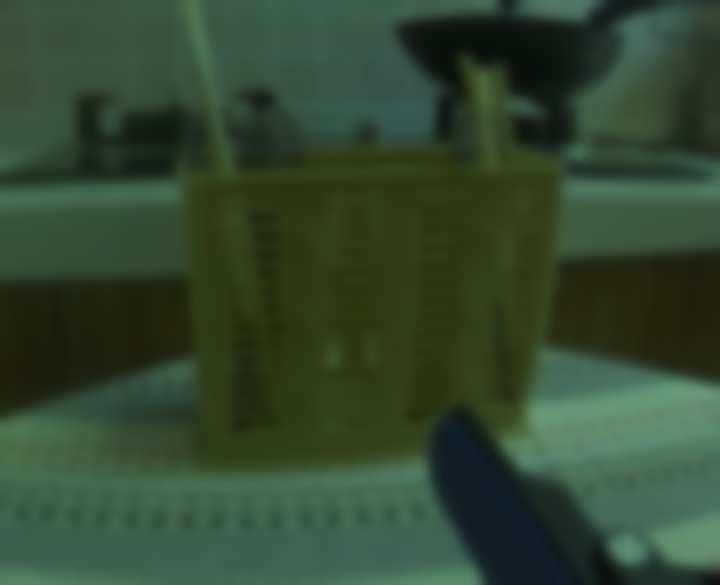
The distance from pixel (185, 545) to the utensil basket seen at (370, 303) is 133 mm.
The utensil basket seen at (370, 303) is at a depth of 285 mm.
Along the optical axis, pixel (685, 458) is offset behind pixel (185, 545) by 67 mm.
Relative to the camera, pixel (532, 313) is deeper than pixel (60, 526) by 73 mm.
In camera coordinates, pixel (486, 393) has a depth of 325 mm.
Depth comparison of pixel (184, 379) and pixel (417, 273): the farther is pixel (184, 379).
